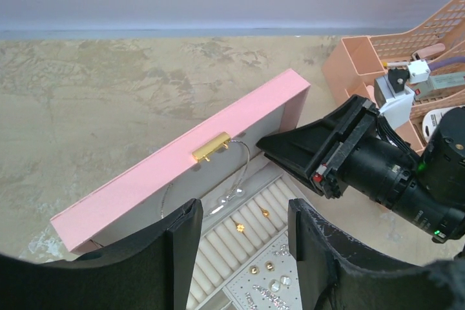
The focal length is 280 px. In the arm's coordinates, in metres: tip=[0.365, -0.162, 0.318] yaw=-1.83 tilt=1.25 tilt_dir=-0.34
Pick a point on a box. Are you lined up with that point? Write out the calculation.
Box: at (203, 182)
Spot straight below the gripper: (212, 246)
Error right in the picture ~ -0.021 m
Error up in the picture ~ 0.055 m
Picture right, in the arm's axes = (cos(yaw), sin(yaw)) = (cos(-1.83), sin(-1.83)) = (-0.256, -0.967)
Picture up, in the arm's axes = (-sin(yaw), cos(yaw)) = (0.967, -0.256)
Move = error right * picture right + error up * picture up = -0.021 * (-0.256, -0.967) + 0.055 * (0.967, -0.256) = (0.059, 0.006) m
Target = tip + move = (0.365, -0.162) + (0.059, 0.006) = (0.424, -0.156) m
Distance to move = sqrt(0.059**2 + 0.006**2) = 0.059 m
Lined up (within 0.02 m)? 0.059 >= 0.02, so no
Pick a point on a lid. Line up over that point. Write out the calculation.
Lid: at (168, 179)
Spot straight below the gripper: (212, 246)
Error right in the picture ~ -0.049 m
Error up in the picture ~ 0.034 m
Picture right, in the arm's axes = (cos(yaw), sin(yaw)) = (cos(-1.83), sin(-1.83)) = (-0.256, -0.967)
Picture up, in the arm's axes = (-sin(yaw), cos(yaw)) = (0.967, -0.256)
Move = error right * picture right + error up * picture up = -0.049 * (-0.256, -0.967) + 0.034 * (0.967, -0.256) = (0.045, 0.039) m
Target = tip + move = (0.365, -0.162) + (0.045, 0.039) = (0.410, -0.123) m
Distance to move = sqrt(0.045**2 + 0.039**2) = 0.060 m
Already lined up (within 0.02 m)? 0.060 >= 0.02, so no
